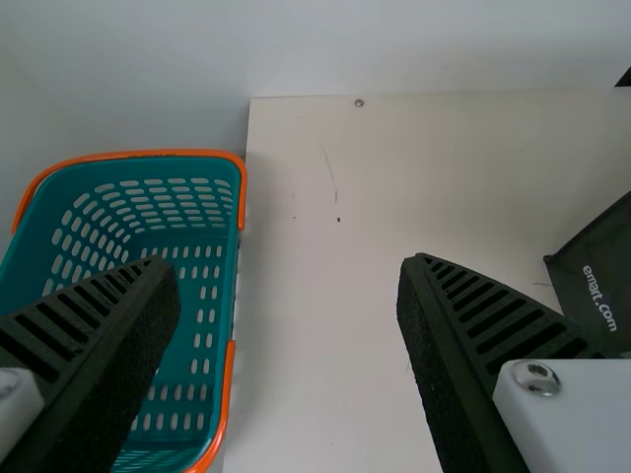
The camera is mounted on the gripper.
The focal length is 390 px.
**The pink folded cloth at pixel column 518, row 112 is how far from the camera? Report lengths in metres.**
Not visible.

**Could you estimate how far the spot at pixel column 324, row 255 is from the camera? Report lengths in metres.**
0.475 meters.

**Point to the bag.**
column 601, row 281

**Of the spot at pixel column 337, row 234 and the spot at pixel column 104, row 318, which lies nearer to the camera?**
The spot at pixel column 104, row 318.

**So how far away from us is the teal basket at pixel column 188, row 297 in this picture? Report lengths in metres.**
0.603 meters.

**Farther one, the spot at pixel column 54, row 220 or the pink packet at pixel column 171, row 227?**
No pink packet in view.

